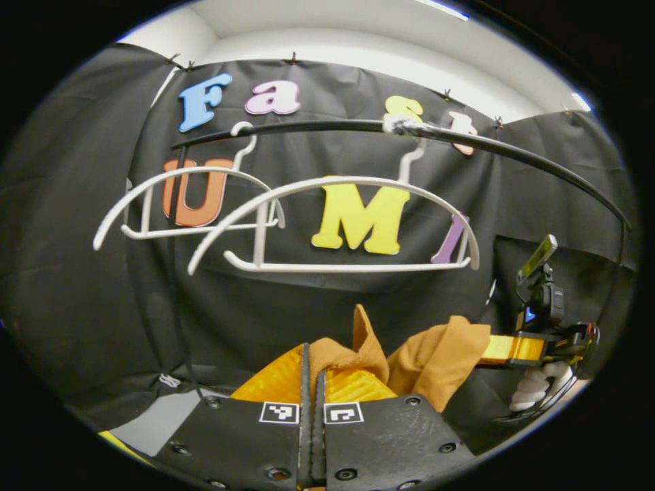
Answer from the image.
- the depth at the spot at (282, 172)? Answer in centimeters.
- about 70.0 centimeters
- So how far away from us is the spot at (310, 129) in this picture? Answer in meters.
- about 0.227 meters
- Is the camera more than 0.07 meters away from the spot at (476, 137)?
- yes
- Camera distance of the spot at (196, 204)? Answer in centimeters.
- about 68.2 centimeters
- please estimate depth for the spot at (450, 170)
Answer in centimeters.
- about 72.3 centimeters
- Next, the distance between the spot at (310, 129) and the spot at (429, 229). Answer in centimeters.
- about 68.5 centimeters
